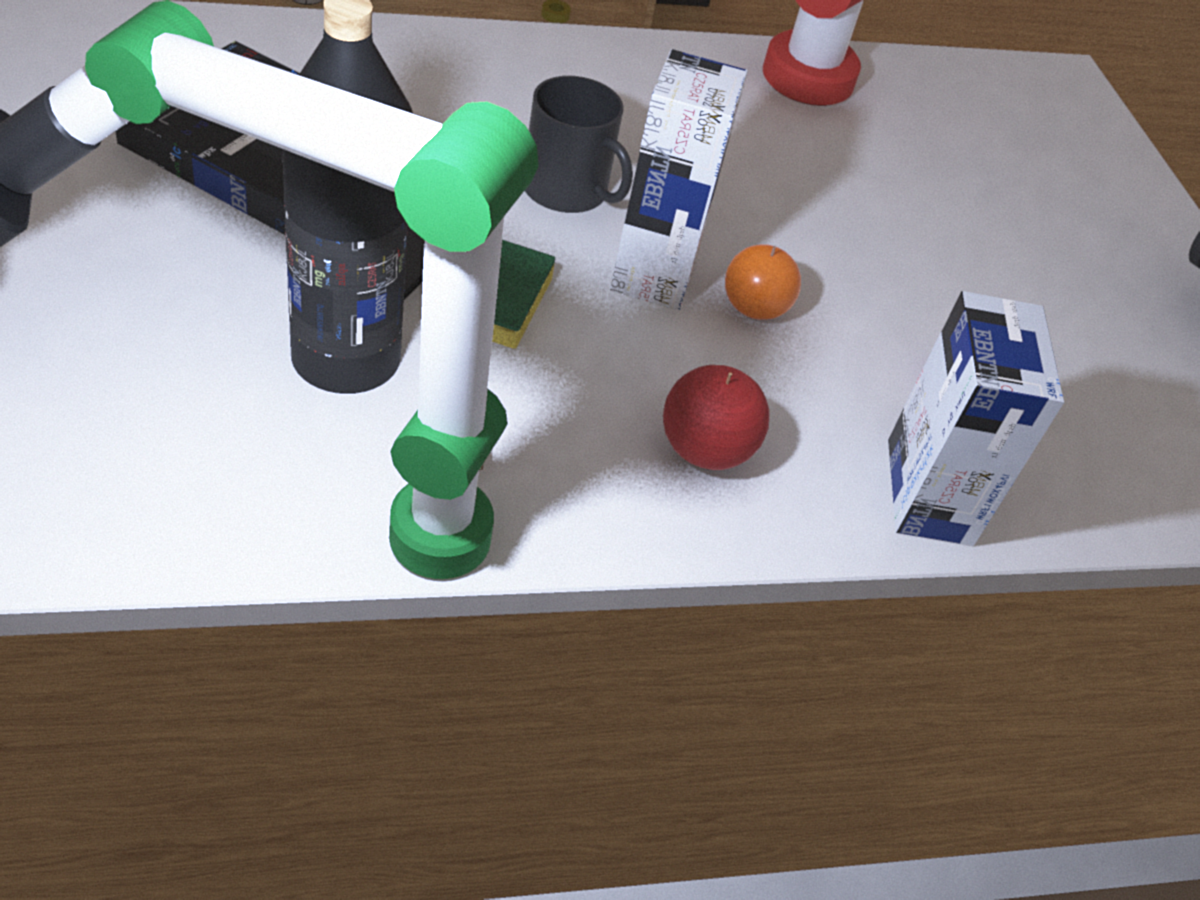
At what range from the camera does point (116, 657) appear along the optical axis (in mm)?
1750

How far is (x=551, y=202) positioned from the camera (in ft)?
3.87

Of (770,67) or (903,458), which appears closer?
(903,458)

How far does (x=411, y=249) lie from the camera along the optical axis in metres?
1.11

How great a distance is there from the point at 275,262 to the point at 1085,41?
2937 millimetres

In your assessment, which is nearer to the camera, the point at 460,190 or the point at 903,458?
the point at 460,190

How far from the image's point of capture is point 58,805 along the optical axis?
63.08 inches

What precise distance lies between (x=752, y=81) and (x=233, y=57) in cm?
75.8

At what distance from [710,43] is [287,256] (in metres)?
0.69

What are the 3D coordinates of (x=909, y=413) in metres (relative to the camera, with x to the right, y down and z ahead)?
(0.248, -0.029, 1.006)

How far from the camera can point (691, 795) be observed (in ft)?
5.73

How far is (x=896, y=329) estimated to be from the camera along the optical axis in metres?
1.15

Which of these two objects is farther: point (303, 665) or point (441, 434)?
point (303, 665)

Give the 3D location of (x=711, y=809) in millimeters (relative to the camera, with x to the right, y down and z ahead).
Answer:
(154, 497, 1739)

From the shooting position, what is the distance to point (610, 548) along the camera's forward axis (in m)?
0.94

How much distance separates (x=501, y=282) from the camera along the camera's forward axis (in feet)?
3.51

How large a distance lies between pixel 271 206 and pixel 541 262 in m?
0.24

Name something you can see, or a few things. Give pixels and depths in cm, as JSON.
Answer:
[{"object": "box", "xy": [676, 176], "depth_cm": 102.0}, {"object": "bottle", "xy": [345, 231], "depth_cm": 87.2}]
